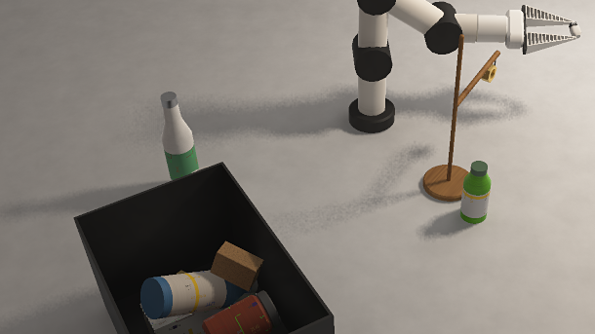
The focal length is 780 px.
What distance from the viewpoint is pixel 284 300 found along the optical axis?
1266mm

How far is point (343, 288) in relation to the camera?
1384mm

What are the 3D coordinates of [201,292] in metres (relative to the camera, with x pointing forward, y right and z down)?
(1.164, -0.143, 0.187)

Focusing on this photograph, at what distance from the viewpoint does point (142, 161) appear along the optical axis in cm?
168.6

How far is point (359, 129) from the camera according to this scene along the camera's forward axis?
1.709 m

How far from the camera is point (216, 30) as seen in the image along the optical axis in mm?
2073

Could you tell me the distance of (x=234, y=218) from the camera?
1.379 metres

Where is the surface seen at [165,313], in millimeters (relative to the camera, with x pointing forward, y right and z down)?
(1126, -191, 211)

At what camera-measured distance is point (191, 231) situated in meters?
1.380

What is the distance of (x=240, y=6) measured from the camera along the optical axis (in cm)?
216.2

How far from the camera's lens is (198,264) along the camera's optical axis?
143.6cm

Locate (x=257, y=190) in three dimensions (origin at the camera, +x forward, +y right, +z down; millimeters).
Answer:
(1594, -82, 48)

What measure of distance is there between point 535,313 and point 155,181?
79.5 cm
